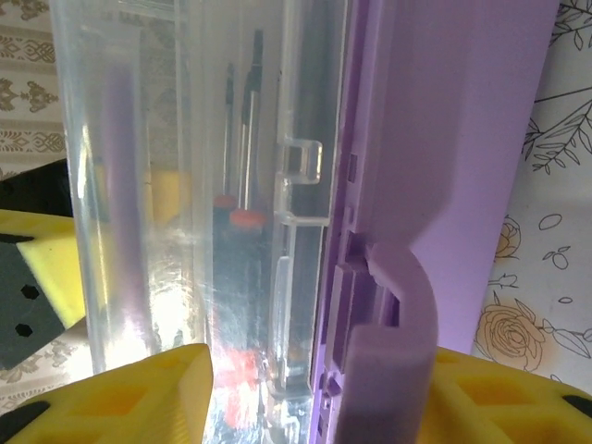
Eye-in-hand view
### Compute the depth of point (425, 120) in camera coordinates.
0.098 meters

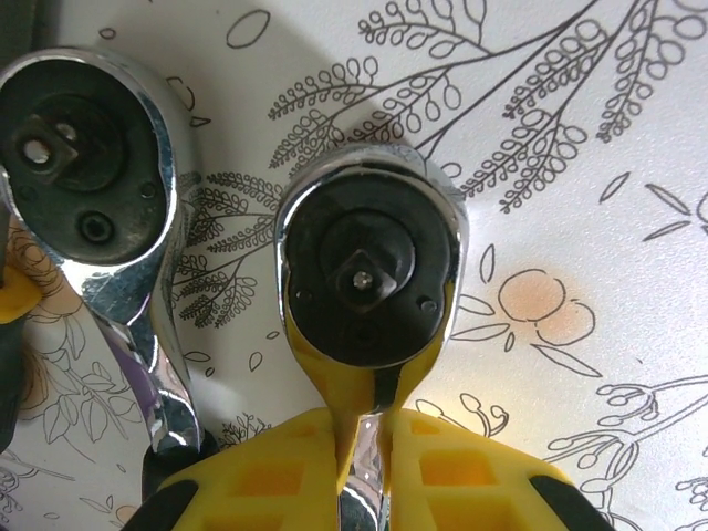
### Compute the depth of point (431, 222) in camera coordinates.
0.061 meters

